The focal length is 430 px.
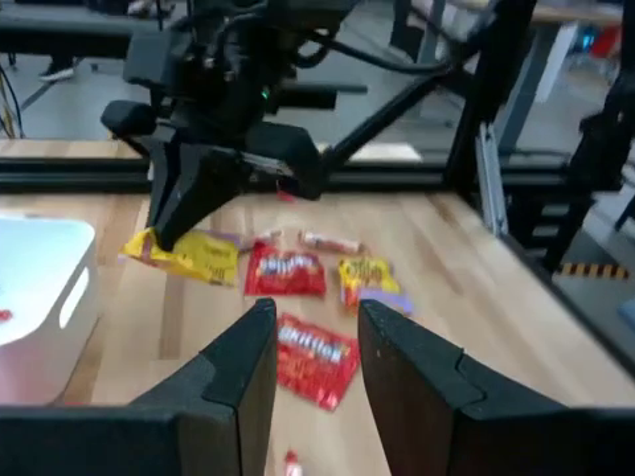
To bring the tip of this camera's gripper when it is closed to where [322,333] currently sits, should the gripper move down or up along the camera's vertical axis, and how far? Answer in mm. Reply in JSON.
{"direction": "down", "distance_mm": 65}

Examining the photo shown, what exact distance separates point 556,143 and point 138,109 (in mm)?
2846

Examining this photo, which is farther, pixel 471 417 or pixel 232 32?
pixel 232 32

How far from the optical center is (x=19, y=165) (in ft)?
1.793

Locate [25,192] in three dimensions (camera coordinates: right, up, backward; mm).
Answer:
(-377, 59, -521)

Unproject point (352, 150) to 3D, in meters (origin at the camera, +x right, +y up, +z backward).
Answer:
(0.046, 0.119, -0.588)

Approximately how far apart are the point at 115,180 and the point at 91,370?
0.982 ft

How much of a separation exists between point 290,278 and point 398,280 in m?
0.120

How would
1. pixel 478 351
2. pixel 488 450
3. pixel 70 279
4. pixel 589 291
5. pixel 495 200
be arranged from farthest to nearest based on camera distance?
pixel 589 291
pixel 495 200
pixel 478 351
pixel 70 279
pixel 488 450

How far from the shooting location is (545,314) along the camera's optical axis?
454 mm

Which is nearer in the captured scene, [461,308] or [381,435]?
[381,435]

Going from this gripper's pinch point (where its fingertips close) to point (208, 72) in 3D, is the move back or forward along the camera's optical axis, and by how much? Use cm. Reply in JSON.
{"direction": "forward", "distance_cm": 15.3}

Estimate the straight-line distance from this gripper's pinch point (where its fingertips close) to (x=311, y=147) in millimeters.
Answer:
180

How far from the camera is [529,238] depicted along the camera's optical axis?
727 mm

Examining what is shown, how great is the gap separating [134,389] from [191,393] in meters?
0.300

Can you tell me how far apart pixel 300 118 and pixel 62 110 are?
2.742m

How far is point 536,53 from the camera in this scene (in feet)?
7.043

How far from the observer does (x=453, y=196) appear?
0.651 metres

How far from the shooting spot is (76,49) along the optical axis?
77.6 centimetres

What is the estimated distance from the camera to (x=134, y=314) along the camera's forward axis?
38.0 cm

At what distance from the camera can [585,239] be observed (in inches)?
95.27

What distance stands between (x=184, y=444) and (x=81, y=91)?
3.889 meters

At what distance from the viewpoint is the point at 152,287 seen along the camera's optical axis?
411mm

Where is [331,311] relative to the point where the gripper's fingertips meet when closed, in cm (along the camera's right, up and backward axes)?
(1.2, -5.1, -30.8)

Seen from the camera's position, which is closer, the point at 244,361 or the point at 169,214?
the point at 244,361

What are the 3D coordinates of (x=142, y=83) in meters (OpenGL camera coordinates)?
(-0.110, 0.097, -0.260)

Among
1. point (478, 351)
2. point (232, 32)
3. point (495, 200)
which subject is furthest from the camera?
point (495, 200)
